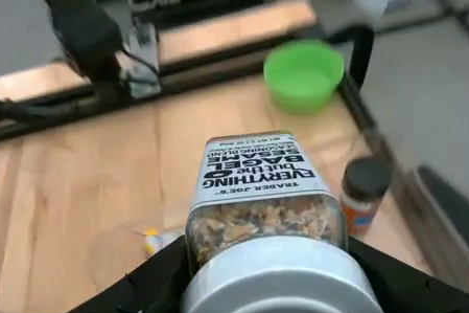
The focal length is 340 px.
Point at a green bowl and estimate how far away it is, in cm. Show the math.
Position in the image: (303, 71)
Edges: (264, 78), (344, 74)
Size in pixels = sqrt((344 - 264)**2 + (78 - 74)**2) = 80 px
True size ~ 11.7 cm
Distance from the camera = focal length * true size / size in pixels = 340 * 11.7 / 80 = 49.7 cm
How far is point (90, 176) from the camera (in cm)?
52.4
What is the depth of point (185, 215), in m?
0.464
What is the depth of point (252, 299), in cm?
6.6
